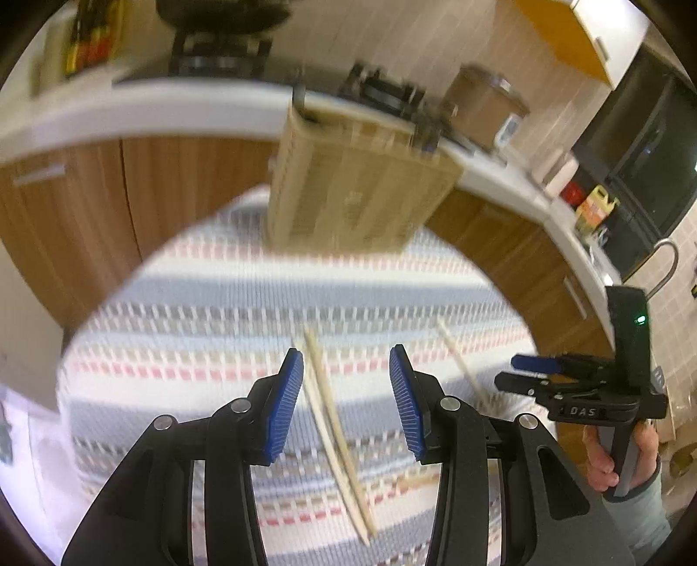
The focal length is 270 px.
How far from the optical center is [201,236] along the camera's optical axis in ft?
0.85

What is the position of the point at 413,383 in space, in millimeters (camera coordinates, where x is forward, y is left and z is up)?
(91, -24, -34)

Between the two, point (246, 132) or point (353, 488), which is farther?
point (246, 132)

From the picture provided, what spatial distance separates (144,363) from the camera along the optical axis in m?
0.17

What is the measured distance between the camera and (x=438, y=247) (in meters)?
0.41

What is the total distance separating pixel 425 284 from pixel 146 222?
0.47m

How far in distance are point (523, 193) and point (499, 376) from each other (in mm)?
611

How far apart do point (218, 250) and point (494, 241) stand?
0.78m

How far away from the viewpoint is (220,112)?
0.25 meters

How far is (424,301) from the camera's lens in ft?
1.08

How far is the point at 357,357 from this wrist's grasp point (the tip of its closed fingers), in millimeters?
129

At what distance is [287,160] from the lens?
20.1cm

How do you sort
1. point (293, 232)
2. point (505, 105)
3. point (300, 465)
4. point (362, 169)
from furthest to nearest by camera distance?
point (505, 105)
point (293, 232)
point (362, 169)
point (300, 465)

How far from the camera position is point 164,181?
0.31 meters

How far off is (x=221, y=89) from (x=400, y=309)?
1.258ft

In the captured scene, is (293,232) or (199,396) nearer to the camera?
(199,396)

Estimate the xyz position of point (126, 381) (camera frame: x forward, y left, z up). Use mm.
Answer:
(158, 187, -79)

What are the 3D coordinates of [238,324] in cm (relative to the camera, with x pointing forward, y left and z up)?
(23.0, 10.0, -3.3)

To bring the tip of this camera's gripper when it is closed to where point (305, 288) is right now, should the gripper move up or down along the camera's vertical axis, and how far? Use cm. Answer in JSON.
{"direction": "up", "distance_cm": 3.5}

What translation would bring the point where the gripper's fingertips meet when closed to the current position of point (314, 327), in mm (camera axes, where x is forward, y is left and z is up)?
(126, 32, -3)

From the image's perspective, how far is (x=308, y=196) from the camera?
23.1 centimetres

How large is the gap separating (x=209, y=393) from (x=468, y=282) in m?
0.37

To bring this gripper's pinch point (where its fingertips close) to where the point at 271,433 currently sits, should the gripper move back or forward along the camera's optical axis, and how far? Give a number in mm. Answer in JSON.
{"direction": "back", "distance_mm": 64}

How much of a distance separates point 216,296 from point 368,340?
158 millimetres

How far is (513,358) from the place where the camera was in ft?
0.82

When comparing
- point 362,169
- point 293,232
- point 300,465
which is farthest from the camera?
point 293,232
